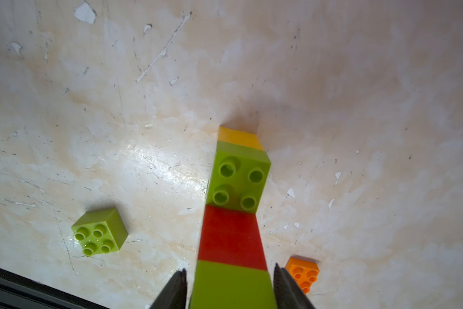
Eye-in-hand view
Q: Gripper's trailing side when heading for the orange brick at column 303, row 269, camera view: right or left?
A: left
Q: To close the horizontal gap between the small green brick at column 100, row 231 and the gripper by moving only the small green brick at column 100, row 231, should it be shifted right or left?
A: right
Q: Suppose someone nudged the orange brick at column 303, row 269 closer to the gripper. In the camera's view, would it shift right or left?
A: left
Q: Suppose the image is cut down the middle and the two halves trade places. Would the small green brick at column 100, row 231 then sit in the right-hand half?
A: yes
